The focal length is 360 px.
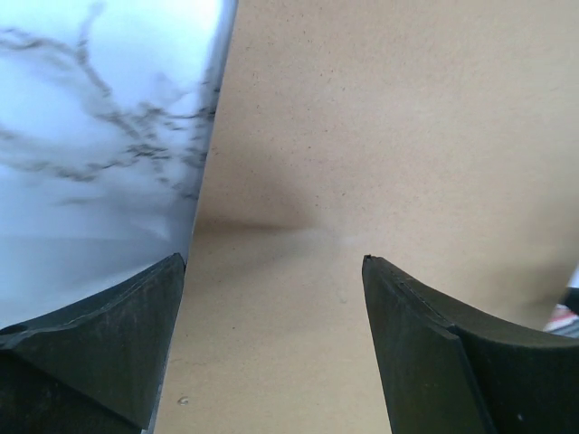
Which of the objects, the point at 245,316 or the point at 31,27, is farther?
the point at 245,316

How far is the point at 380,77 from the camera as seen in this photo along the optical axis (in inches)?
6.40

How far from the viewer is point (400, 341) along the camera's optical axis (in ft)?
0.337

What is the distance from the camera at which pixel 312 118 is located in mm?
157

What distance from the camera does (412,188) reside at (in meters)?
0.193

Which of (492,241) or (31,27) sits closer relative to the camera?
(31,27)

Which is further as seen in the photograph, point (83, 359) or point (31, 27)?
point (31, 27)

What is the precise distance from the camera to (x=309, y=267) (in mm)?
186

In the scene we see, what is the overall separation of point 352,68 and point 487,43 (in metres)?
0.084

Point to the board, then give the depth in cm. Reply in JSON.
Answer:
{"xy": [388, 136], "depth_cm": 17.6}

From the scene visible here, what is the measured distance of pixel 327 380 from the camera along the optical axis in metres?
0.223

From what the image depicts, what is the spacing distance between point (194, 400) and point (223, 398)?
0.017m

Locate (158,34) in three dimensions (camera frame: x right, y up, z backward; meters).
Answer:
(-0.046, 0.064, -0.120)

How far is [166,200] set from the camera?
14.6 cm

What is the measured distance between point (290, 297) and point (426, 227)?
89mm

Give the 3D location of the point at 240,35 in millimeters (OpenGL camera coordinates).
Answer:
(-19, 70, -132)

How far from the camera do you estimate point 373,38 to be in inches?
6.05

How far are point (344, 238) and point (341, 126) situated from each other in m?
0.058
